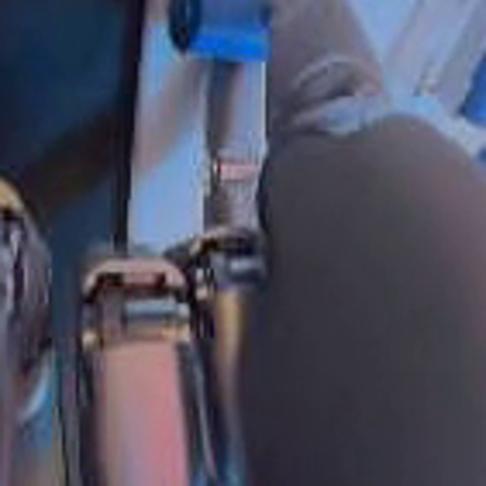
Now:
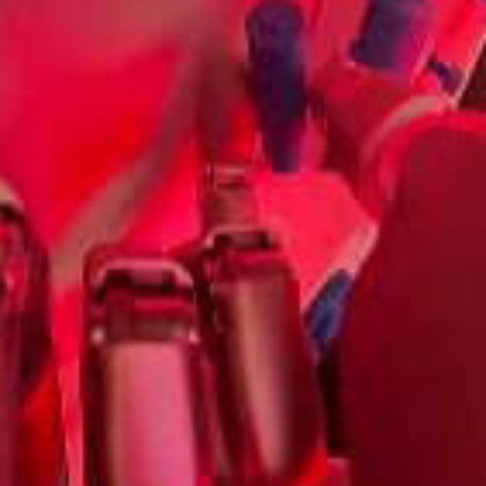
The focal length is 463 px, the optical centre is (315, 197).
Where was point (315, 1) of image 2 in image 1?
out of view
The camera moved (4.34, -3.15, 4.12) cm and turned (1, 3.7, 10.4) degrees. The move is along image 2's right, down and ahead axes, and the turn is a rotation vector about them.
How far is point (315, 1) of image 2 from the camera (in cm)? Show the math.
Same point in image 1: out of view, so can't triangulate
Estimated depth ≈ 12.7 cm
